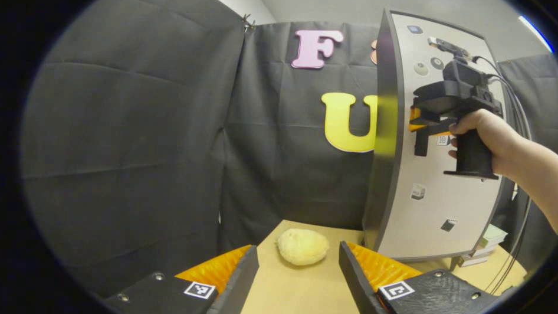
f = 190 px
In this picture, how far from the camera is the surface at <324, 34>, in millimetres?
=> 867 mm
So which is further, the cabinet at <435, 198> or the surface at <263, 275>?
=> the surface at <263, 275>
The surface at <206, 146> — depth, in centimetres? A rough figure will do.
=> 85 cm
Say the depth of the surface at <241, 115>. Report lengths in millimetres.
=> 934 mm
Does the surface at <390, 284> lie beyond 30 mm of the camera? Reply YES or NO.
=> YES
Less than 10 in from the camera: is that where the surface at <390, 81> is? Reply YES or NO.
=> NO
